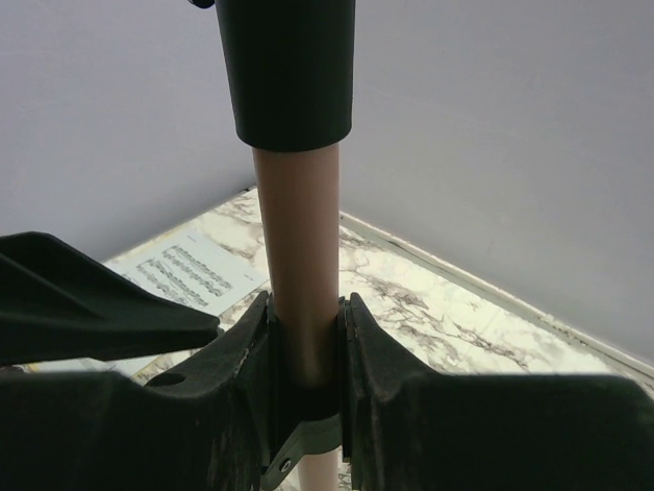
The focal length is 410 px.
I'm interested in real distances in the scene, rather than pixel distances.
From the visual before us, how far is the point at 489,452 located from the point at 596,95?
496mm

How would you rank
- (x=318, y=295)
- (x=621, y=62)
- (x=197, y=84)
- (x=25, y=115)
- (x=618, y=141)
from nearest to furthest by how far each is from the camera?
(x=318, y=295)
(x=621, y=62)
(x=618, y=141)
(x=25, y=115)
(x=197, y=84)

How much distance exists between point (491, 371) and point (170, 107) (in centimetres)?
63.5

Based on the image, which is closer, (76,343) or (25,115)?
(76,343)

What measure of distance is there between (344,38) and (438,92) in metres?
0.507

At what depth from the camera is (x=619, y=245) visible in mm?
469

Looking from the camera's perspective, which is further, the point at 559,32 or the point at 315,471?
the point at 559,32

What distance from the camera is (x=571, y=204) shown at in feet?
1.590

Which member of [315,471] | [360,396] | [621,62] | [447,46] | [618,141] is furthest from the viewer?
[447,46]

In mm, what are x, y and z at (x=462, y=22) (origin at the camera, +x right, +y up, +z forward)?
(158, 258, 470)

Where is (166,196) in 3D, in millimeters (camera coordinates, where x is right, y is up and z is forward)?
(-293, 89, 746)

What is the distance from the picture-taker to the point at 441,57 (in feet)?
1.669

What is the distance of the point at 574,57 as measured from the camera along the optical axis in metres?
0.411

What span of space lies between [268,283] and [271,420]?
1.675 ft

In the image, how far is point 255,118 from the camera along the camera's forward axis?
0.076 metres

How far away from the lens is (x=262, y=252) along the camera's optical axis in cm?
67.2

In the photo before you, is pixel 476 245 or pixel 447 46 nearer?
pixel 447 46

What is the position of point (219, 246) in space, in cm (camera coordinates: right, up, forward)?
(-18.0, -0.2, 68.4)

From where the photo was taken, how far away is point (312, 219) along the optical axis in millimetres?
90

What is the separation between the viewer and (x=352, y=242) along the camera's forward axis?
69.6cm

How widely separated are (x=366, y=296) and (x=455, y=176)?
0.700 ft

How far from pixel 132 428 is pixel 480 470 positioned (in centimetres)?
3.3

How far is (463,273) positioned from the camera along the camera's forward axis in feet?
2.078
